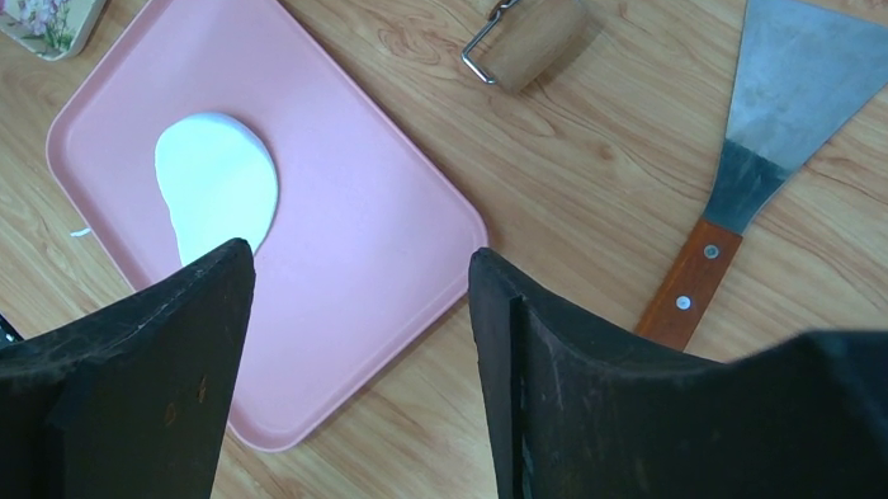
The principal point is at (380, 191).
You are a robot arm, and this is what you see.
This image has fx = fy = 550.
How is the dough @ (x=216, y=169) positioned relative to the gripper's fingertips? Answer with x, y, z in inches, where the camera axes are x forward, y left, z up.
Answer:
9.0, 4.2, 1.3
